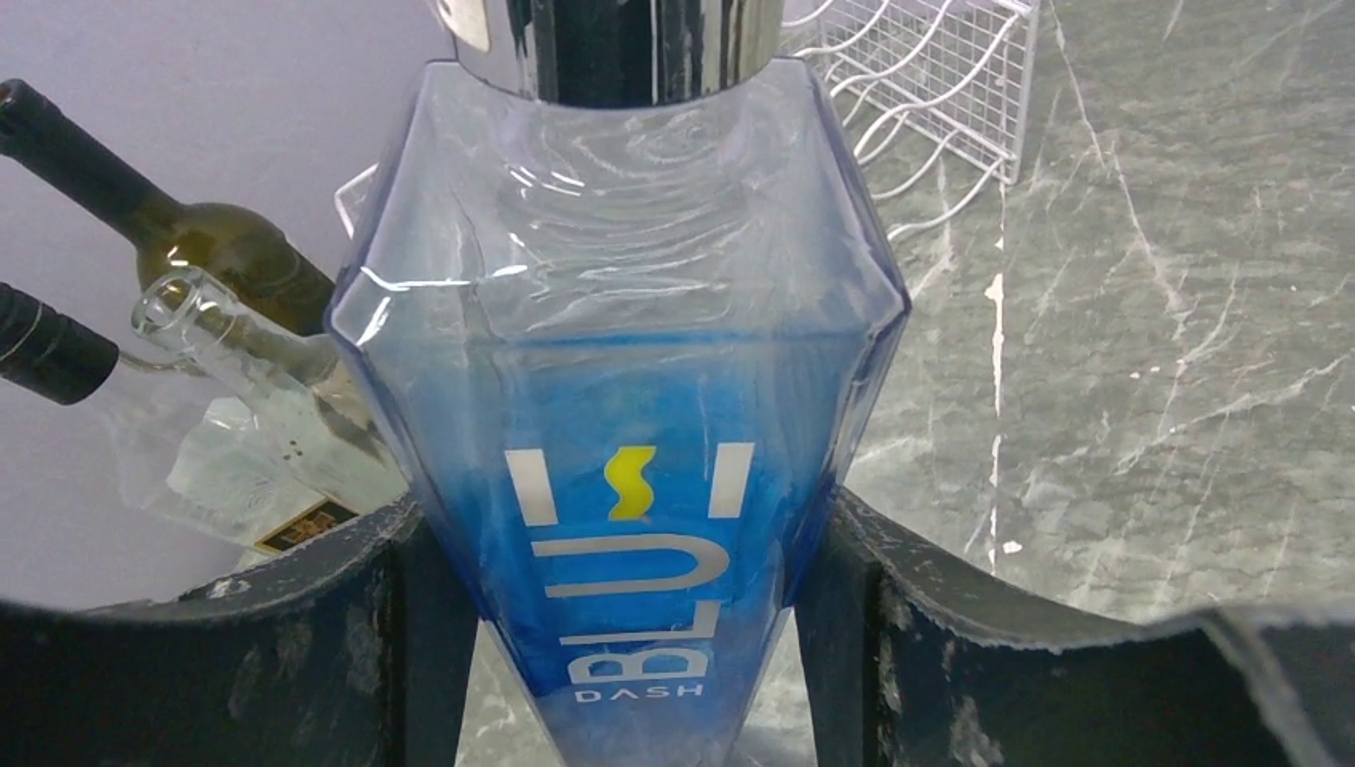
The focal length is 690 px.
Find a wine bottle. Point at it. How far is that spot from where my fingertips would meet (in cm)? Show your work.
Where the fingertips would meet: pixel (647, 469), depth ~ 14.9 cm
Wine bottle: pixel (205, 478), depth ~ 31.2 cm
Ahead = object depth - fingertip depth = 31.2 - 14.9 = 16.3 cm
Right of the fingertips ~ -20.9 cm
Down from the fingertips ~ 2.4 cm
Distance = sqrt(ahead**2 + right**2 + down**2) = sqrt(16.3**2 + (-20.9)**2 + 2.4**2) = 26.6 cm
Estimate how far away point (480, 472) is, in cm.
8.2
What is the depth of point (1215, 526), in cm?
32.8
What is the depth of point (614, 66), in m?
0.07
